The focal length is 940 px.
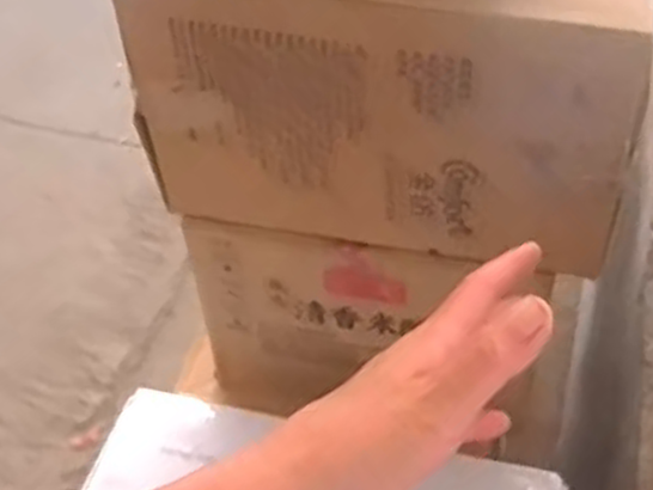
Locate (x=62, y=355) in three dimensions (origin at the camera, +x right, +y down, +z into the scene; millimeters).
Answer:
(-465, 193, 1716)

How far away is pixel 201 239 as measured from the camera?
73.4cm

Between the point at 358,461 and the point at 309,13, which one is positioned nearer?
the point at 358,461

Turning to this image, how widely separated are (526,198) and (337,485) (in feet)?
1.043

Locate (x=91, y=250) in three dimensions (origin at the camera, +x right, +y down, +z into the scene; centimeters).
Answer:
(-44.2, 0.8, 181.0)

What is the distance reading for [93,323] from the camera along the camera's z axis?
1747mm

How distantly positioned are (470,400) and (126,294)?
1489 mm

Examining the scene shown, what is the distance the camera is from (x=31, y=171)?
76.82 inches

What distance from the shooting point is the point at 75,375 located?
1.704 m

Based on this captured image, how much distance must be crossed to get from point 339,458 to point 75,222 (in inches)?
61.89

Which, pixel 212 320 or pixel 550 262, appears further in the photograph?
pixel 212 320

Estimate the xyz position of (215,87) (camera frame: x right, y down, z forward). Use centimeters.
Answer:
(-7.4, -10.5, 62.6)

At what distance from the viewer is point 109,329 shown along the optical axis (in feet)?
5.728

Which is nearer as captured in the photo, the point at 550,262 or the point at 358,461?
the point at 358,461

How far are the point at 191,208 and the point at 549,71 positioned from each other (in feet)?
0.971

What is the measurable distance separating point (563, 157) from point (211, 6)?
24.1 centimetres

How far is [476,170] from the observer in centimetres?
62.1

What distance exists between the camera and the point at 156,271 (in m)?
1.794

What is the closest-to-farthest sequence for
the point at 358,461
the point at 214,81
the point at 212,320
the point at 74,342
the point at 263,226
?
the point at 358,461
the point at 214,81
the point at 263,226
the point at 212,320
the point at 74,342

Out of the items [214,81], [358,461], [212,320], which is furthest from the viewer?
[212,320]

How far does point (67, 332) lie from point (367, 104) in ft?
4.145

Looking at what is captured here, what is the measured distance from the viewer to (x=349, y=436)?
35.8 cm

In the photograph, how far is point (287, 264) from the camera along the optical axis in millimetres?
737
